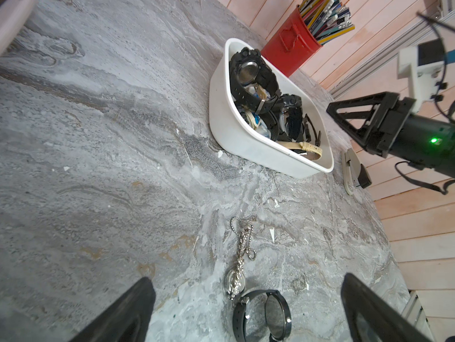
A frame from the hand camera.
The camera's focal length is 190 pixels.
left or right for the storage box at (236, 136)
left
left or right for the plain-strapped black watch at (277, 310)
right
you need to point at the plain-strapped black watch at (277, 310) - up or down in your camera picture?
down
State the up/down offset of the storage box at (236, 136) from the gripper's pointing line in the gripper's frame. In cm, please.
2.2 up
